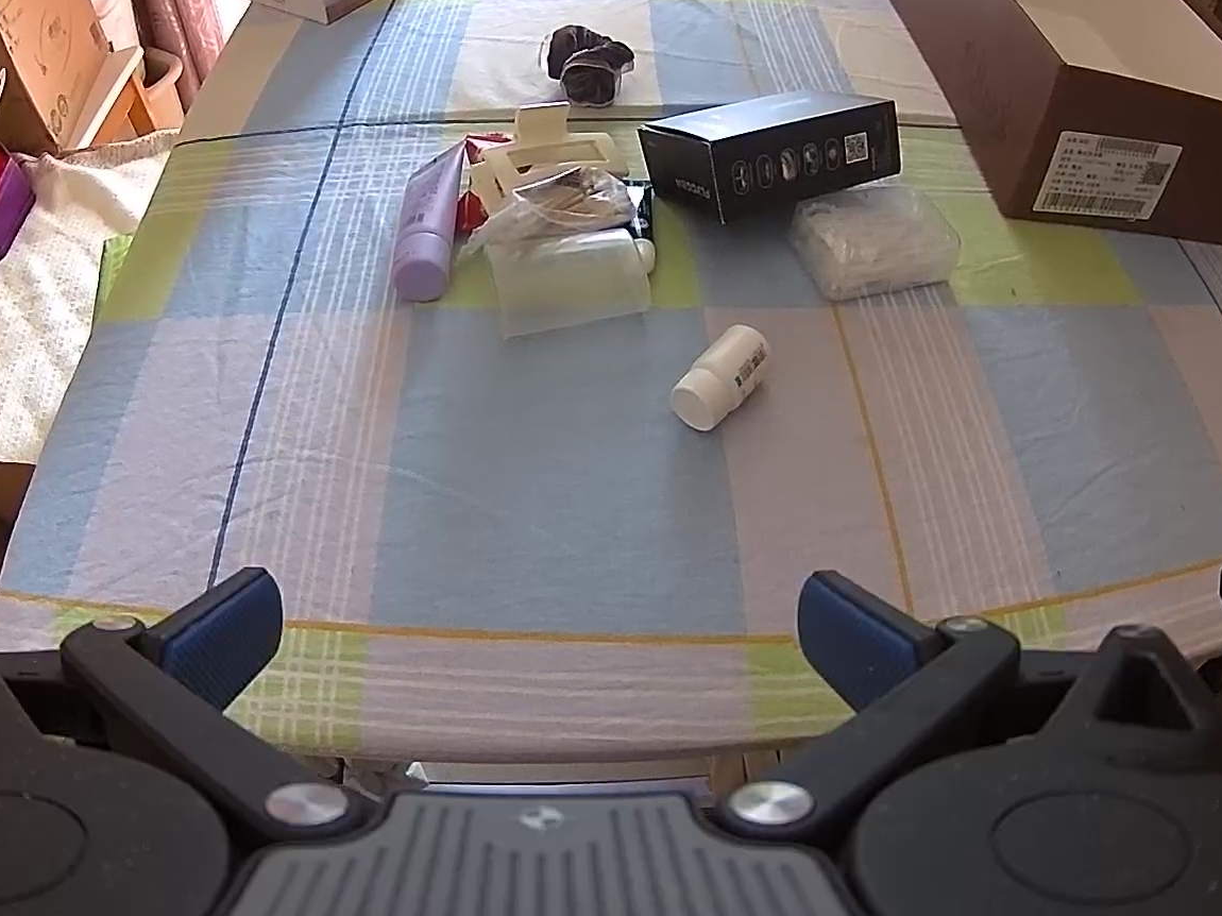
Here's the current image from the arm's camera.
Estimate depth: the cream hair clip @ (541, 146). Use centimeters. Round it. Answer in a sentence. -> The range from the camera to the cream hair clip @ (541, 146) is 41 cm.
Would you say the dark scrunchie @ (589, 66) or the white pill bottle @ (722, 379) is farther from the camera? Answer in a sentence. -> Of the dark scrunchie @ (589, 66) and the white pill bottle @ (722, 379), the one farther from the camera is the dark scrunchie.
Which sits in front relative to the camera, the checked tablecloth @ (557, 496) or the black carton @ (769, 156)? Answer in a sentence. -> When the checked tablecloth @ (557, 496) and the black carton @ (769, 156) are compared by distance to the camera, the closer is the checked tablecloth.
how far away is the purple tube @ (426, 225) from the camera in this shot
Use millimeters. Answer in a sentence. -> From where the picture was taken, the purple tube @ (426, 225) is about 393 mm away.
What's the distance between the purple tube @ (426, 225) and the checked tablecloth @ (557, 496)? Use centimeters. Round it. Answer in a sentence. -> In the real scene, the purple tube @ (426, 225) and the checked tablecloth @ (557, 496) are separated by 16 cm, point to point.
